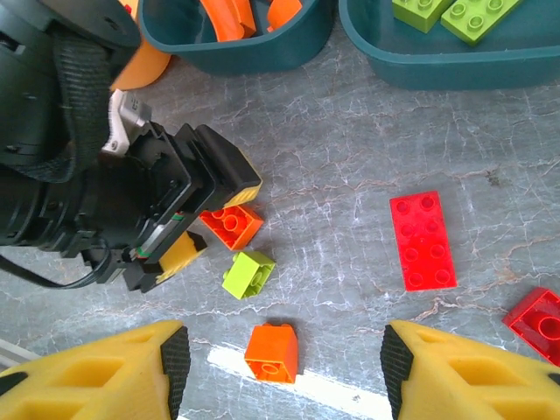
### Am I to the right of the yellow-green lego at 421,19, meaning I should slide left?
No

### How far forward, along the gripper's axis, is the green brick at 246,277 from the tips of the jaws? Measure in metres. Answer in a sentence.
To be level with the green brick at 246,277, the gripper must still advance 0.138 m.

### Would the yellow-green lego at 421,19 remain out ahead of the end effector after it moves 0.15 m forward?
Yes

### Does the hand's line of travel pass the green brick at 246,277 at a distance of 0.04 m or less?
No

### Looking at the wrist camera feed, what's the up/down separation between the yellow-green lego at 421,19 and the gripper's pointing line? Measure in metres. Answer in a sentence.
Viewed through the wrist-mounted camera, the yellow-green lego at 421,19 is displaced vertically from the gripper's boresight by 0.087 m up.

